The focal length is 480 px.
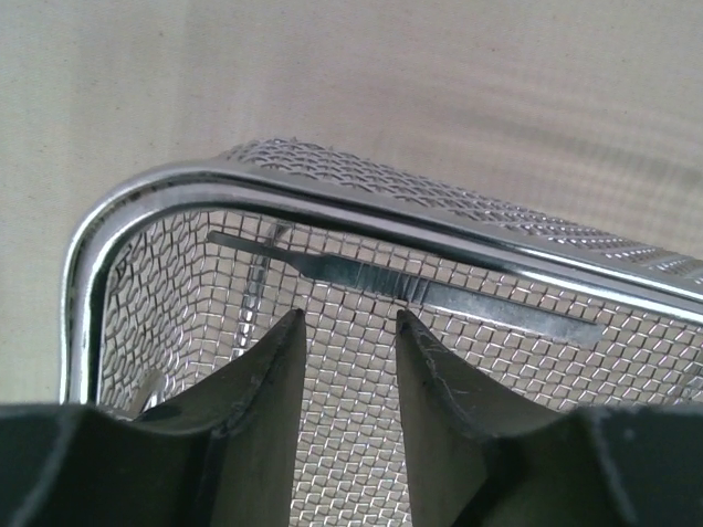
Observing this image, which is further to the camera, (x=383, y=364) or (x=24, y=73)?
(x=383, y=364)

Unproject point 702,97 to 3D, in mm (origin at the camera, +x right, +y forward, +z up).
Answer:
(131, 175, 62)

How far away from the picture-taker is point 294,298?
0.167 metres

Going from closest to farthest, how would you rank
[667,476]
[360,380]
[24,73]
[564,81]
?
[667,476], [24,73], [564,81], [360,380]

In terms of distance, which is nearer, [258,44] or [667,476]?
[667,476]

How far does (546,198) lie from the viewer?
0.180m

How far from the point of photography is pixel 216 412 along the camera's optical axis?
7.3cm

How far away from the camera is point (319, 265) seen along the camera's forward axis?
16.0cm

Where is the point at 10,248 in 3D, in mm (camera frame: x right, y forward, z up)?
(-116, 161, 5)

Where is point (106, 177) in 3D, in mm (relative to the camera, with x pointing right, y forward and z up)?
(-82, 159, 29)

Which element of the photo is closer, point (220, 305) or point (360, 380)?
point (220, 305)

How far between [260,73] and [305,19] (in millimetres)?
22

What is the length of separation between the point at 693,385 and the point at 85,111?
262 mm

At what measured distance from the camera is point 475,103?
16.7 cm

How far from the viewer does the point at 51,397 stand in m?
0.180

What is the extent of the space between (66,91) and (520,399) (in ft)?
0.517

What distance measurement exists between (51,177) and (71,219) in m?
0.015

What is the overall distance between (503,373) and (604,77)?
11.8cm

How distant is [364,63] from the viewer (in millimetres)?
158

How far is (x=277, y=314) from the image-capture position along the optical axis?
169mm

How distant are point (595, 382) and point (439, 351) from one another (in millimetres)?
126

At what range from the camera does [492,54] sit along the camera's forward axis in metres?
0.162

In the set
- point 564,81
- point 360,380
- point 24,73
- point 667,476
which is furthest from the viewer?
point 360,380
